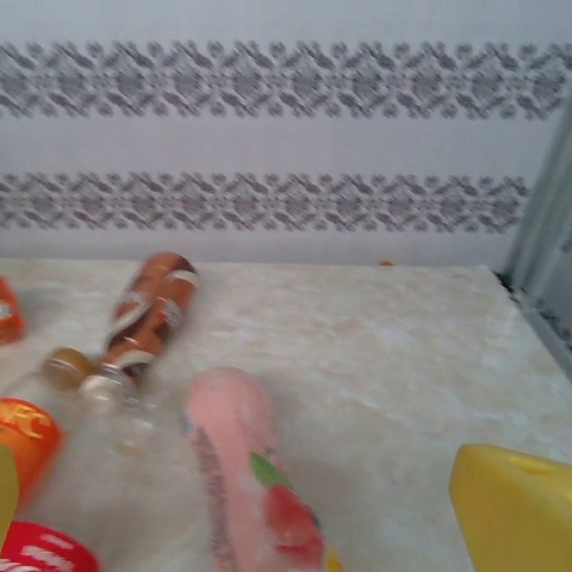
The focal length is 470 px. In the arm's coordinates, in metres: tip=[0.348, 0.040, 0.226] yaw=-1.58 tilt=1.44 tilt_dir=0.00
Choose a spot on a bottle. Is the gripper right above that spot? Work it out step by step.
Bottle: at (32, 417)
Spot straight below the gripper: below the picture
Gap right in the picture ≈ -0.135 m
Gap up in the picture ≈ 0.155 m
Picture right, in the arm's axes = (cos(yaw), sin(yaw)) = (cos(-1.58), sin(-1.58)) = (-0.009, -1.000)
Picture up, in the arm's axes = (-sin(yaw), cos(yaw)) = (1.000, -0.009)
Move = gap right × picture right + gap up × picture up = -0.135 × (-0.009, -1.000) + 0.155 × (1.000, -0.009) = (0.156, 0.134) m
Goal = tip + move = (0.348, 0.040) + (0.156, 0.134) = (0.504, 0.174) m
Distance to move = √(0.156² + 0.134²) = 0.206 m
Lined up (within 0.02 m)? 0.206 ≥ 0.02, so no
